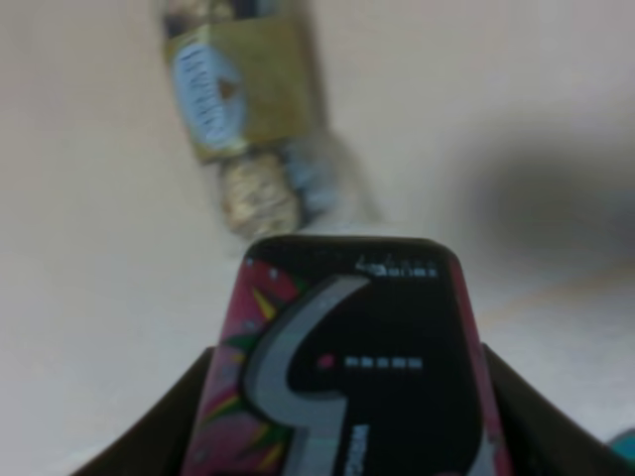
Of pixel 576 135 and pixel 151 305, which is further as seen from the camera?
pixel 151 305

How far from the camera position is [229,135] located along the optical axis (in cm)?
21.3

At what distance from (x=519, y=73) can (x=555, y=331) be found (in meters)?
0.10

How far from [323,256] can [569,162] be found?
16.3cm

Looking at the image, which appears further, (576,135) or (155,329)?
(155,329)

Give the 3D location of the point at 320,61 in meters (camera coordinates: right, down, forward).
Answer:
(0.002, -0.067, 0.235)

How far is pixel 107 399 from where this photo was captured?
0.907 feet

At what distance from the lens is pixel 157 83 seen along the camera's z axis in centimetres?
24.2

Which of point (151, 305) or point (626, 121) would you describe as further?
point (151, 305)

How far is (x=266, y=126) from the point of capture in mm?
213

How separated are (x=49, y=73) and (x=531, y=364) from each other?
0.23m

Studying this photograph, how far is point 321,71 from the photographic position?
0.771ft

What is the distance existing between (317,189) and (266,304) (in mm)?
134

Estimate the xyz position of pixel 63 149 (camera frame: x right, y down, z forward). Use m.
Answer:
(-0.105, -0.035, 0.252)

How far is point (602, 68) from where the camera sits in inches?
8.93

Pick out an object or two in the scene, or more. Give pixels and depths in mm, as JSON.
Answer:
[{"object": "small black box", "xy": [357, 377], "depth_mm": 88}, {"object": "wrapper", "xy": [243, 119], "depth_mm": 210}]

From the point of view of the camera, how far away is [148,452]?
8.1 centimetres

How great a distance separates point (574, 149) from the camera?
234mm
